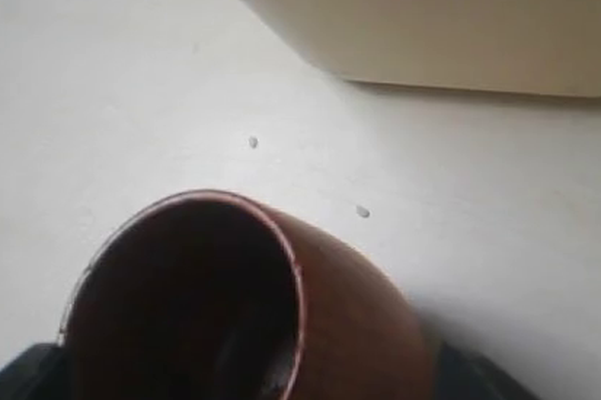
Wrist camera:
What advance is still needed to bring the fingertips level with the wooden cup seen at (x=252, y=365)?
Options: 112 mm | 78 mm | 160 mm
78 mm
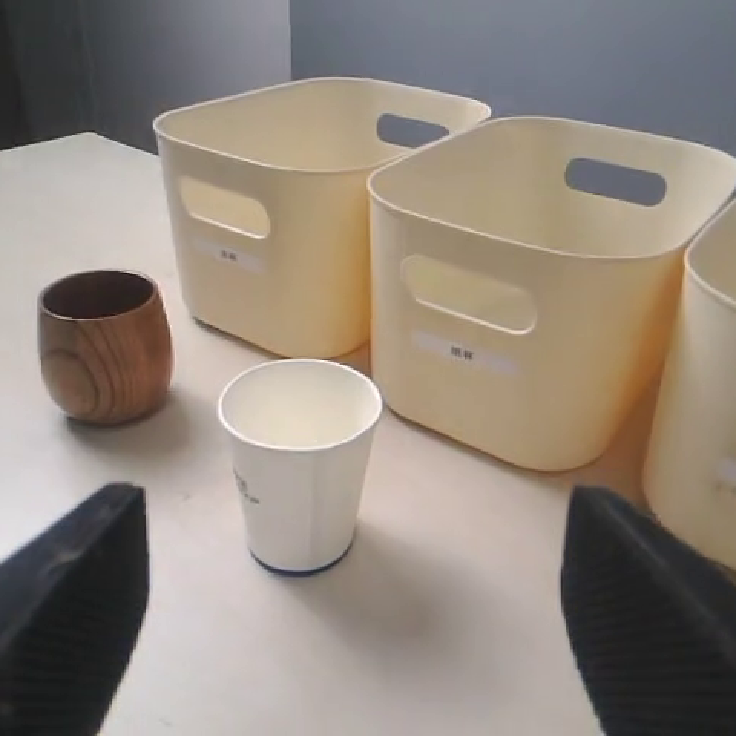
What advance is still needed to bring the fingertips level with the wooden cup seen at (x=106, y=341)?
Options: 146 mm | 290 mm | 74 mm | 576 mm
290 mm
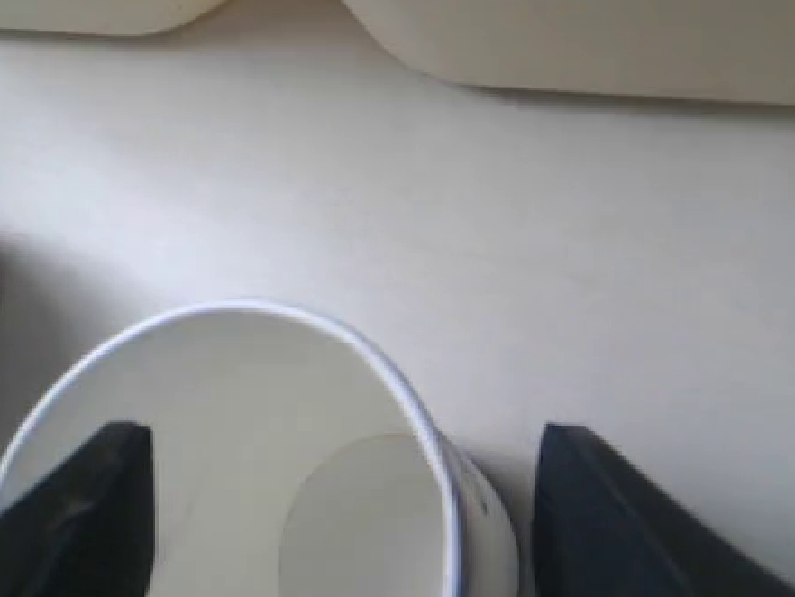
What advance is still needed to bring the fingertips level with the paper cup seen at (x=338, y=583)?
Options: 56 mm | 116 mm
56 mm
